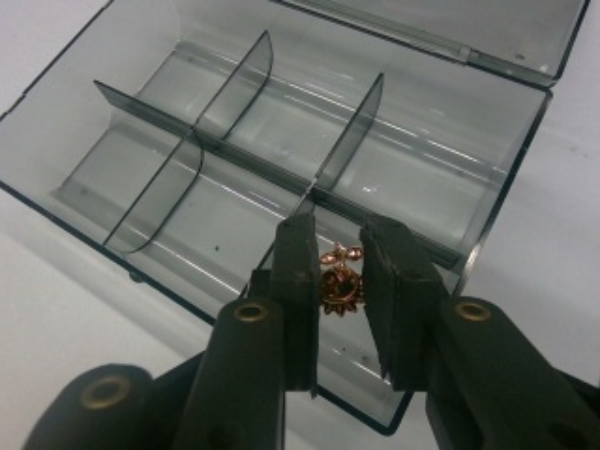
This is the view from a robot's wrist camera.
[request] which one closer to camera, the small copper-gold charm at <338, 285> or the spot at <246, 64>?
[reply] The small copper-gold charm at <338, 285>
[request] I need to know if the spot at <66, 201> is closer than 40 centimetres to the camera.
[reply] Yes
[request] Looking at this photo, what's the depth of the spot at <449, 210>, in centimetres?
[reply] Approx. 16.8 centimetres
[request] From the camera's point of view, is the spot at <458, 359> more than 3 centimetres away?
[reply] Yes
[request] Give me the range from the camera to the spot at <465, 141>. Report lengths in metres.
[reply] Approx. 0.177 metres
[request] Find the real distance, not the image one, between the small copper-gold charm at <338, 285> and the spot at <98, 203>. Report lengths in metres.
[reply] Approx. 0.145 metres
